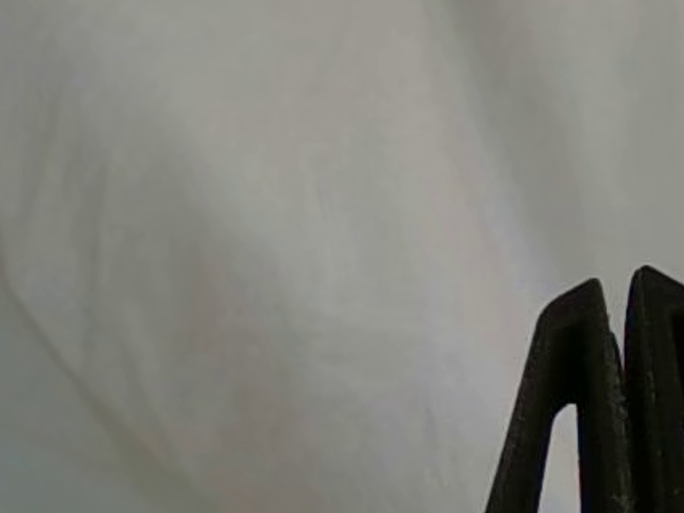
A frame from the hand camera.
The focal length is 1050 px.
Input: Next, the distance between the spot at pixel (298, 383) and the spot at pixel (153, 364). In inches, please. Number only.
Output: 1.8
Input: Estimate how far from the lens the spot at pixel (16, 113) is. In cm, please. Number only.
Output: 27.6
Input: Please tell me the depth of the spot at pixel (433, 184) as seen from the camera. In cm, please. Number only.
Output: 25.2
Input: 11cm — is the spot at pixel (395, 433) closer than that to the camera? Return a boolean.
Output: False
